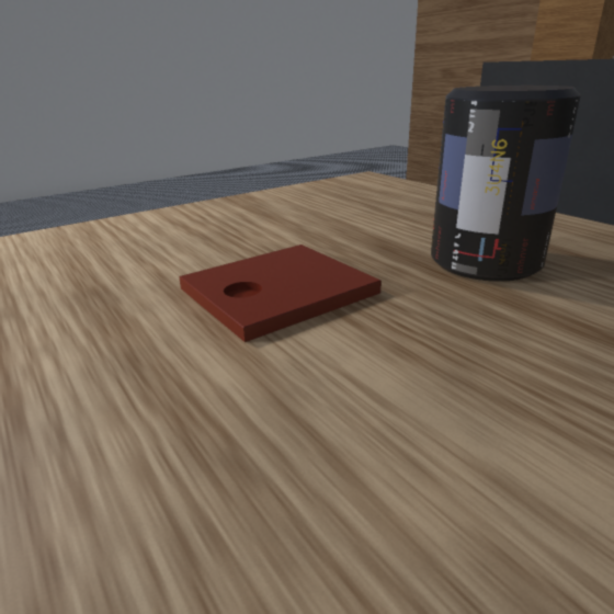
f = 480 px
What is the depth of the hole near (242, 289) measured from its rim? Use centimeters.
0.5
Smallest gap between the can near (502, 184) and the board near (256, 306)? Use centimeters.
5.4
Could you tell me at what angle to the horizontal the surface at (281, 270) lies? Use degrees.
0
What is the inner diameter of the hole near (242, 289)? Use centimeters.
2.3
